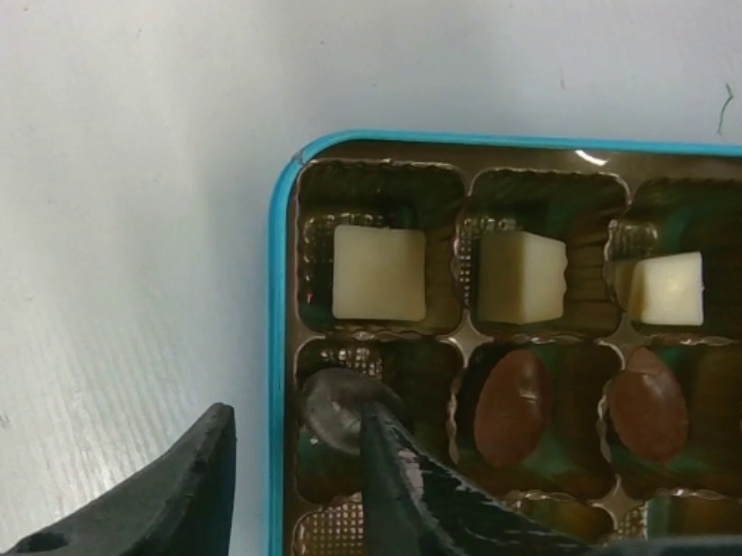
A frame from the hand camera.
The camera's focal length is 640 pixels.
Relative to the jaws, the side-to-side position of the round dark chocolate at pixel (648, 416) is four inches to the right.
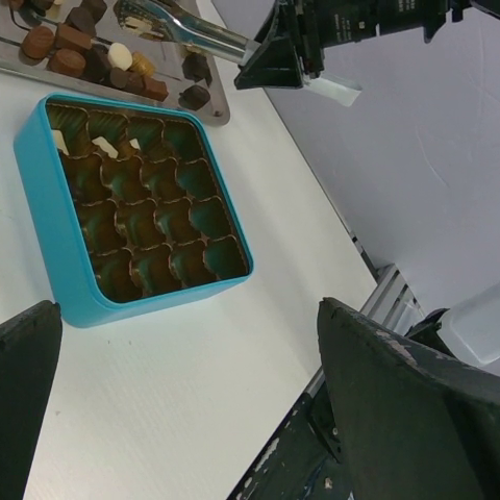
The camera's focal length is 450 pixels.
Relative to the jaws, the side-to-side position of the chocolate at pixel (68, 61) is five inches to the left.
